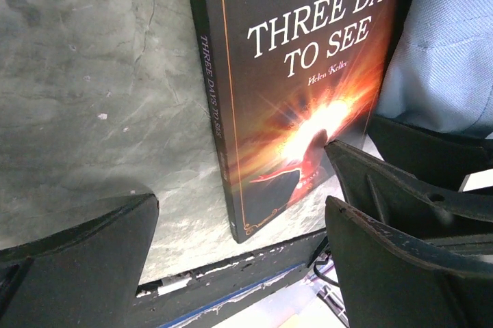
- Which way should I jog the tool to line it up with the book at pixel (292, 52), left or right?
- right
- How far must you still advance to be level with the book at pixel (292, 52) (cm)? Roughly is fine.
- approximately 5 centimeters
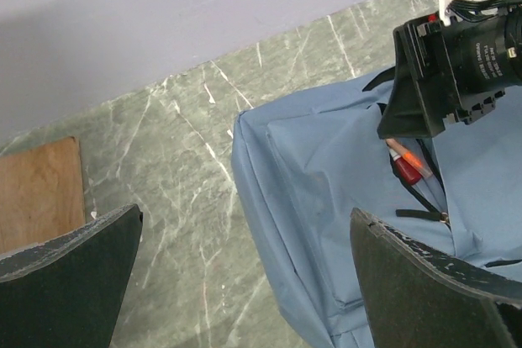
- Which way should I jog the tool to line it up with the bag at pixel (518, 193), left or right?
- right
- How far must you still advance to be level with the bag at pixel (518, 193) (cm)? Roughly is fine.
- approximately 16 centimeters
